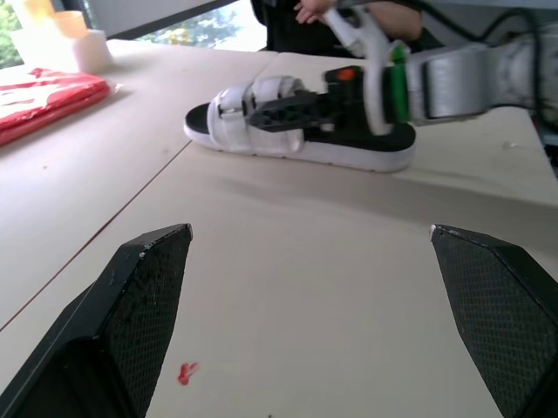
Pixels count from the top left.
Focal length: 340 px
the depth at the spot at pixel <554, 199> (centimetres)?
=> 29.4 cm
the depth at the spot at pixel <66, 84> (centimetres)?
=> 46.7 cm
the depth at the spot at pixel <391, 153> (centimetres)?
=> 31.1 cm
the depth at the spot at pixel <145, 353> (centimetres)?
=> 6.9 cm
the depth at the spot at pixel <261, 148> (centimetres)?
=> 33.2 cm
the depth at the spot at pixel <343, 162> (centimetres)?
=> 32.2 cm
